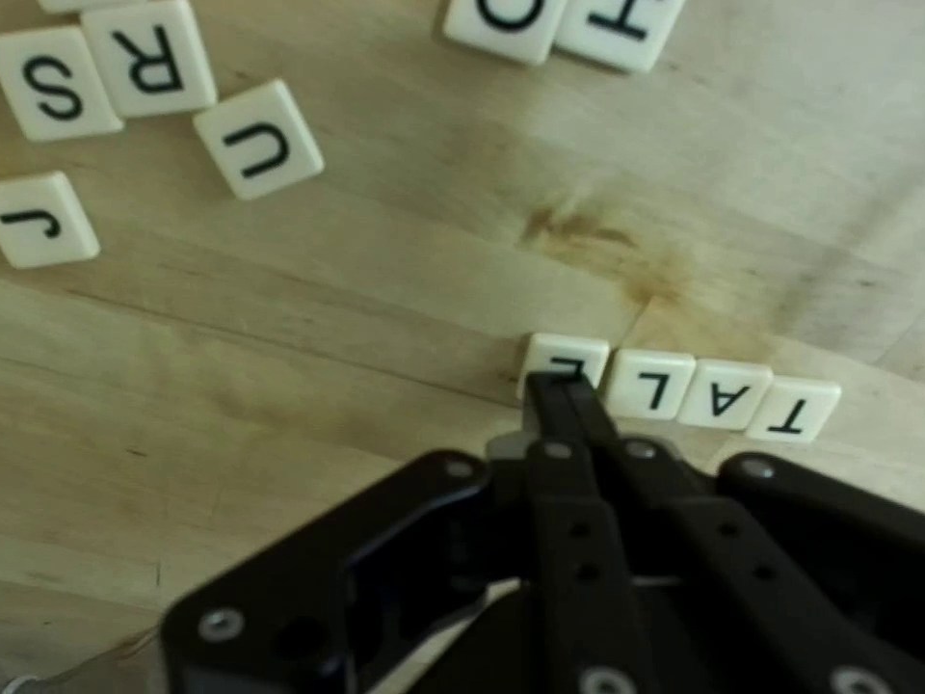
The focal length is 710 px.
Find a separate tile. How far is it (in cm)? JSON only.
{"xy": [29, 205], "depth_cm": 14.1}
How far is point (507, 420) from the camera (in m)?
0.182
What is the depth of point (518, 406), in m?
0.179
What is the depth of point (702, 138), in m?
0.137
